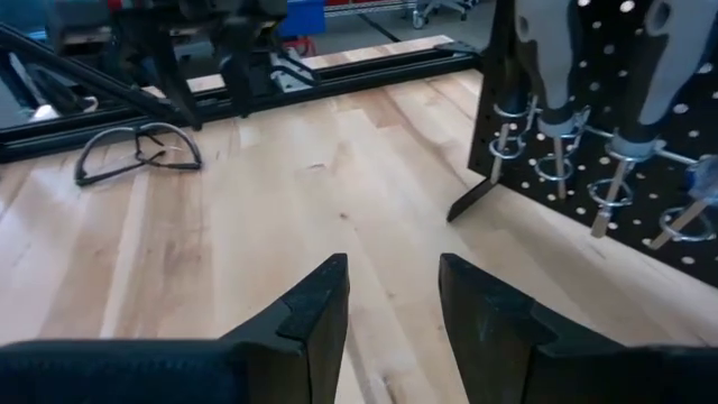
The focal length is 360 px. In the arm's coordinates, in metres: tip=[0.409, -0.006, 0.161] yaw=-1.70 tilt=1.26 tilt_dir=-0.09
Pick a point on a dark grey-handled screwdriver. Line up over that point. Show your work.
Dark grey-handled screwdriver: at (664, 72)
Spot straight below the gripper: below the image
Offset right in the image ≈ 0.132 m
Offset up in the image ≈ 0.093 m
Image right, in the arm's axes = (cos(yaw), sin(yaw)) = (cos(-1.70), sin(-1.70)) = (-0.129, -0.992)
Image up, in the arm's axes = (-sin(yaw), cos(yaw)) = (0.992, -0.129)
Move = offset right * image right + offset up * image up = 0.132 * (-0.129, -0.992) + 0.093 * (0.992, -0.129) = (0.075, -0.143) m
Goal = tip + move = (0.409, -0.006) + (0.075, -0.143) = (0.484, -0.149) m
Distance to move = sqrt(0.075^2 + (-0.143)^2) = 0.161 m
Lined up to begin with (within 0.02 m)? 0.161 >= 0.02, so no
